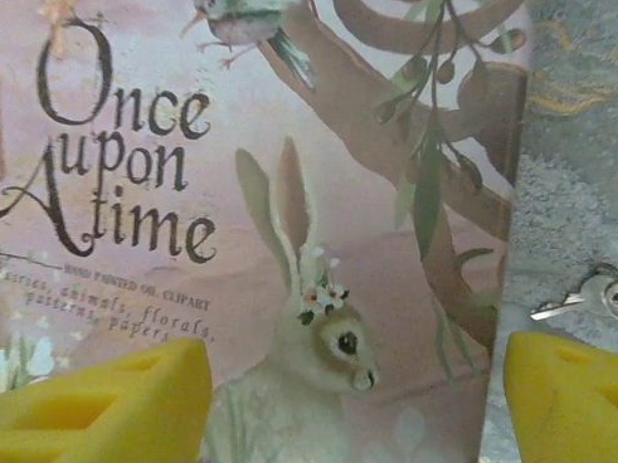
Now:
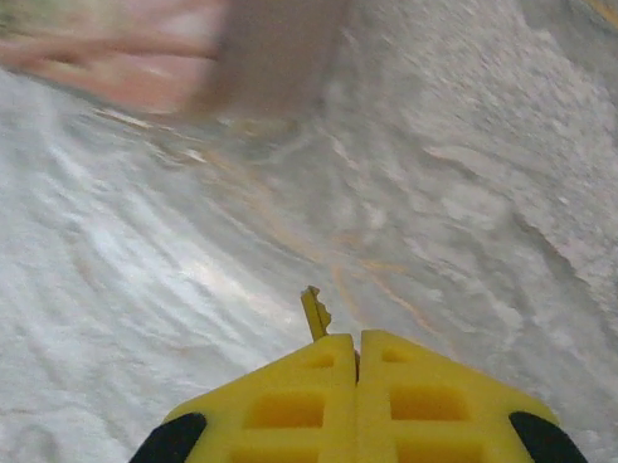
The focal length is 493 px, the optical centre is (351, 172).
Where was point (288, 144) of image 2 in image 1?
hidden
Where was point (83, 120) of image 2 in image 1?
hidden
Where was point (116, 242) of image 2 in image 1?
hidden
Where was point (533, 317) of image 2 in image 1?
hidden
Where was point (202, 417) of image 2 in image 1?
on the gripper
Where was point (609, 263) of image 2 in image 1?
out of view
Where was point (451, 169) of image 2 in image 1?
hidden
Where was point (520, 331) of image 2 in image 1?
hidden
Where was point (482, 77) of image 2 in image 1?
hidden
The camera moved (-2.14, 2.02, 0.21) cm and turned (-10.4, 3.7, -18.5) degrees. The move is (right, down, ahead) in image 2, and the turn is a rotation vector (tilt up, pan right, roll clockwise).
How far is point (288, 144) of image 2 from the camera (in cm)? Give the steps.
In image 1: hidden, so can't triangulate
Depth by eye ~ 20.1 cm
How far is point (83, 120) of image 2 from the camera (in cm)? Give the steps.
In image 1: hidden, so can't triangulate
Depth by eye ~ 23.0 cm
